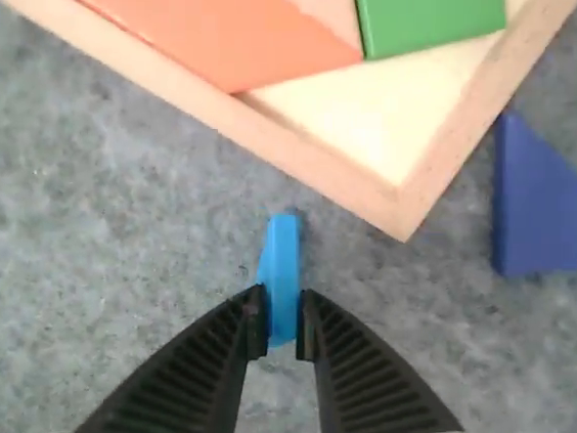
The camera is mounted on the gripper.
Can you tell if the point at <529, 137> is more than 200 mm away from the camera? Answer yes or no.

No

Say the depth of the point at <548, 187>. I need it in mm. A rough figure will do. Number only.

128

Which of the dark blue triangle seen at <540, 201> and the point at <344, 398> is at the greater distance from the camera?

dark blue triangle seen at <540, 201>

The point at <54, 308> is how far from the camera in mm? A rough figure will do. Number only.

147

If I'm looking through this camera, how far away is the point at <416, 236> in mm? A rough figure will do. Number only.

140

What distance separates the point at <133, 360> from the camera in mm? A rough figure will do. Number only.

152

